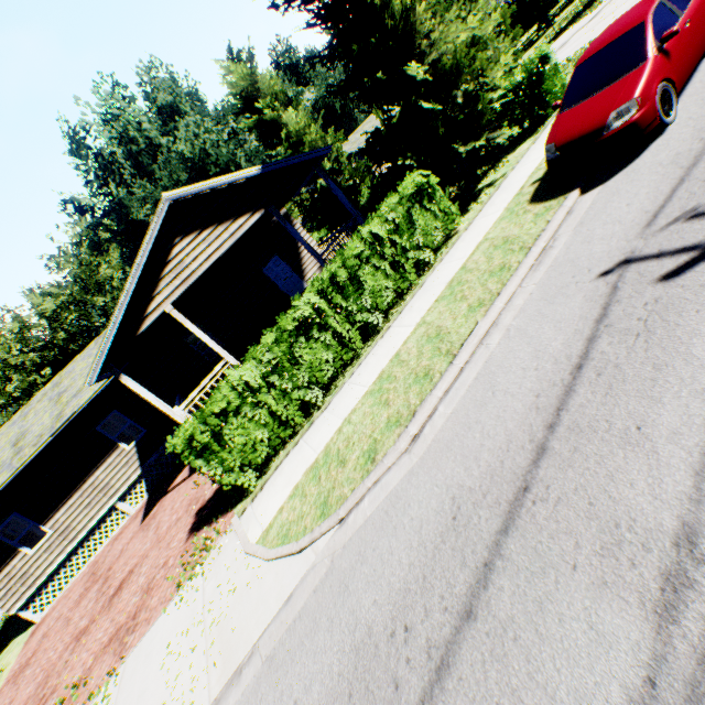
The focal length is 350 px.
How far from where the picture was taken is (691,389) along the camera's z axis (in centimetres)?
310

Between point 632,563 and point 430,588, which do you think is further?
point 430,588

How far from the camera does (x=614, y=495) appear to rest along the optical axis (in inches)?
117

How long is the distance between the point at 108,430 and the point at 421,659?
1038 inches

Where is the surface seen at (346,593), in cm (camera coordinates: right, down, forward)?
(-7, 288, 422)

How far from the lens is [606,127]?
6270mm

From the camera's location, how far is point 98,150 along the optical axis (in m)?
47.1

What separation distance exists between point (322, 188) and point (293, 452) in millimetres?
18004

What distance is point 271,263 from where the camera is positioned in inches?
698

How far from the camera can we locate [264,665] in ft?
14.2

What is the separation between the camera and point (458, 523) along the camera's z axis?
3799 millimetres

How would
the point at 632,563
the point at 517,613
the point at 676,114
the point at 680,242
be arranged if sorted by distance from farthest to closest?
1. the point at 676,114
2. the point at 680,242
3. the point at 517,613
4. the point at 632,563

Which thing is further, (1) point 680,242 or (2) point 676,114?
(2) point 676,114

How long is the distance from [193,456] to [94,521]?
1134cm

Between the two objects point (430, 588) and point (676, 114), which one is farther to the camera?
point (676, 114)

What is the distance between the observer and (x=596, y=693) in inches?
89.2

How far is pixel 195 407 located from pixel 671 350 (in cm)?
1662

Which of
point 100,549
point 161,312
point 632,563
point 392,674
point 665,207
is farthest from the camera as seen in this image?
point 100,549

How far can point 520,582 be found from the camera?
9.86 feet

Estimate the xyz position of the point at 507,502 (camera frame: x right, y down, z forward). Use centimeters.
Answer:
(158, 153, 359)

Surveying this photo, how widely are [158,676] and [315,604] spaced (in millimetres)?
3573

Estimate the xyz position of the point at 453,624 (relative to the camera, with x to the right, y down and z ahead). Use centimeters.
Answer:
(90, 242, 315)

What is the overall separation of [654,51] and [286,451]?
10.3m
